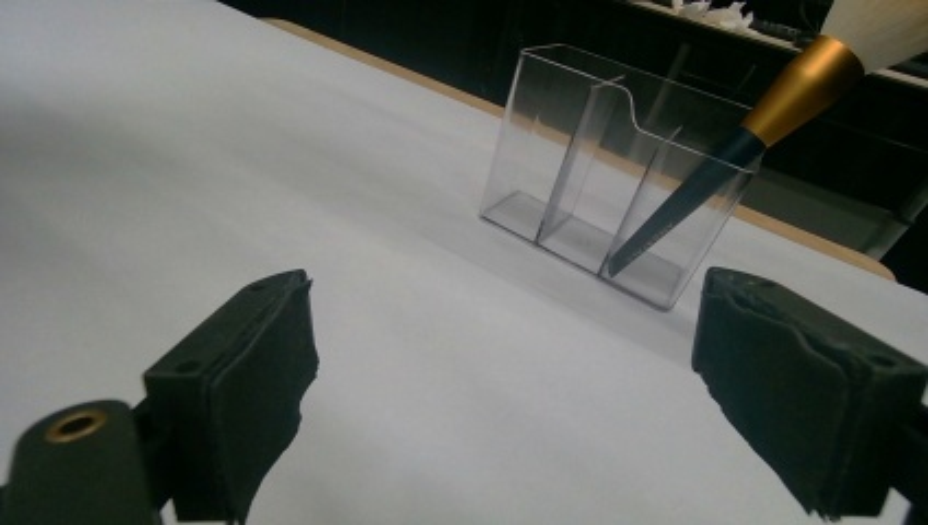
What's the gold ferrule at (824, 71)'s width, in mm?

25 millimetres or so.

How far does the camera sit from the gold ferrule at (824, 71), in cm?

Somewhere near 20.7 centimetres.

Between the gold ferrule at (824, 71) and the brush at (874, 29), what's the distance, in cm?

2.0 centimetres

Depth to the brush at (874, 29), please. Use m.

The brush at (874, 29) sits about 0.194 metres away.

